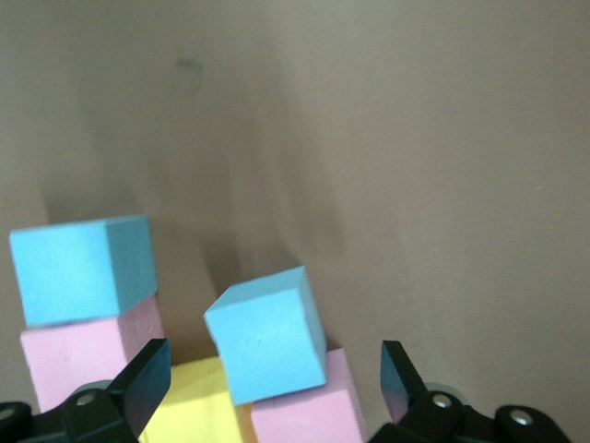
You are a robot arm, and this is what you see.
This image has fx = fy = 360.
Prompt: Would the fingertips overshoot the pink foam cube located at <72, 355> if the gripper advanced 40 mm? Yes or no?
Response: no

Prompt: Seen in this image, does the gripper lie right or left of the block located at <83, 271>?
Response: right

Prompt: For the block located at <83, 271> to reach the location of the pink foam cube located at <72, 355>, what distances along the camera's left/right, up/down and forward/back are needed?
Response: left by 10 mm, down by 53 mm, forward by 5 mm

